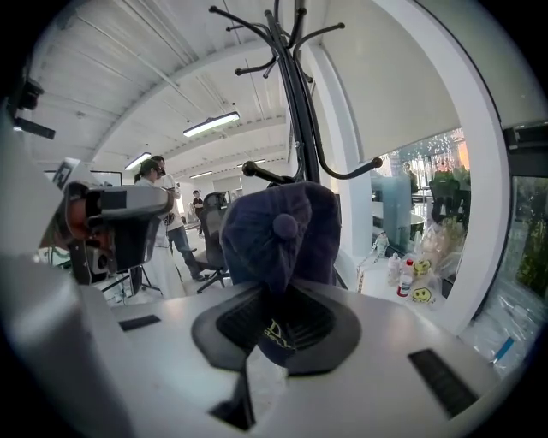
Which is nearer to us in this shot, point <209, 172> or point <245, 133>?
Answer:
point <245, 133>
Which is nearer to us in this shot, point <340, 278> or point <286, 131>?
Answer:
point <340, 278>
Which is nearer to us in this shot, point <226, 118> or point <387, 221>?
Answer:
point <387, 221>
